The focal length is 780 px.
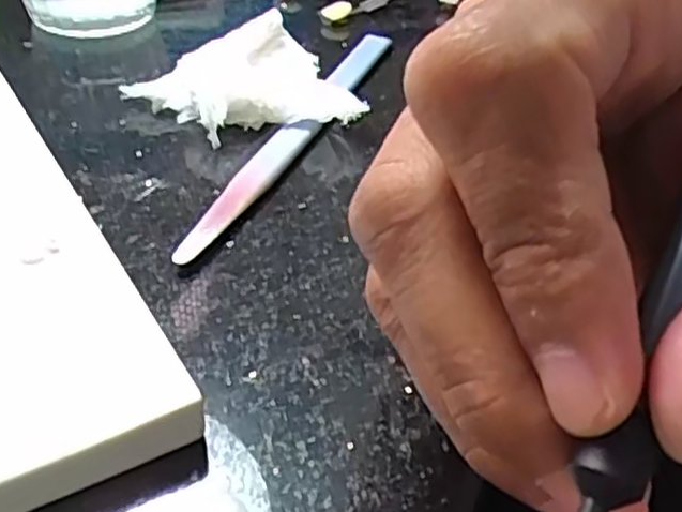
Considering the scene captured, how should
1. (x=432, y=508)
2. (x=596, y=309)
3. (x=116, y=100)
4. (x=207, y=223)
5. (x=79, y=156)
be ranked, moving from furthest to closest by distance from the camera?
(x=116, y=100)
(x=79, y=156)
(x=207, y=223)
(x=432, y=508)
(x=596, y=309)

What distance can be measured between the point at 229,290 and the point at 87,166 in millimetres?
66

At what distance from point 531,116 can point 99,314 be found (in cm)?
10.5

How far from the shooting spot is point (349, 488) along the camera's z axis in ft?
0.440

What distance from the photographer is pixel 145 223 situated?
191 mm

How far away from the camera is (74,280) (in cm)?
16.1

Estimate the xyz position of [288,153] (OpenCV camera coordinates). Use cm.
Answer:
(-1.4, -2.8, 21.0)

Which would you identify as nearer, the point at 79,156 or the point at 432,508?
the point at 432,508

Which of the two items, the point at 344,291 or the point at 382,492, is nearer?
the point at 382,492

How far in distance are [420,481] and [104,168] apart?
12.3 centimetres

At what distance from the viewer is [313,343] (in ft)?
0.528

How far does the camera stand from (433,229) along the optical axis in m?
0.101

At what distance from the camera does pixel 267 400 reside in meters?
0.148

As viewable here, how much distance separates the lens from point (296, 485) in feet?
0.439

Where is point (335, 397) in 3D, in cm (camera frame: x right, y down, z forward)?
(-0.1, 2.7, 15.0)

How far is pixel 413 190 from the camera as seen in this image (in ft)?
0.333

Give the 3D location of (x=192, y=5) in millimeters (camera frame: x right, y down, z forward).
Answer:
(-63, -106, 327)

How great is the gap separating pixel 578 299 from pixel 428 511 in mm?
59

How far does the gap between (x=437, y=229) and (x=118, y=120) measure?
154 mm

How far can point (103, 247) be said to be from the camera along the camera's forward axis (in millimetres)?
167

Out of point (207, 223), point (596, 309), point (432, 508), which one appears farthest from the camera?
point (207, 223)

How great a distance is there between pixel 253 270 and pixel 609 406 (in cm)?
10.3

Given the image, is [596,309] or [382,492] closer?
[596,309]
